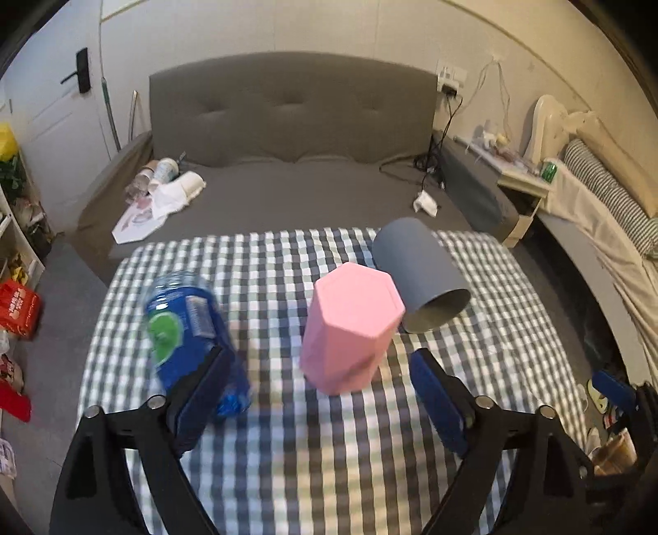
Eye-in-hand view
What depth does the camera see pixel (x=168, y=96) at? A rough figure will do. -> around 64 centimeters
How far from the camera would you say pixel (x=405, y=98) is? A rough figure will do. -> around 77 centimeters
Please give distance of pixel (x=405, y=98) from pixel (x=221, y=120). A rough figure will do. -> around 72 centimeters
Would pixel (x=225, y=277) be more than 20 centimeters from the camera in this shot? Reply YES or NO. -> YES
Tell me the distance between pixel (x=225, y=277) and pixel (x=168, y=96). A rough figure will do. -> around 94 centimeters
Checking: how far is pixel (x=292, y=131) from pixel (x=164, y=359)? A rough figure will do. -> around 93 centimeters
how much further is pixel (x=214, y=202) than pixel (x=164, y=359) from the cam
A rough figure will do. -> around 57 centimeters
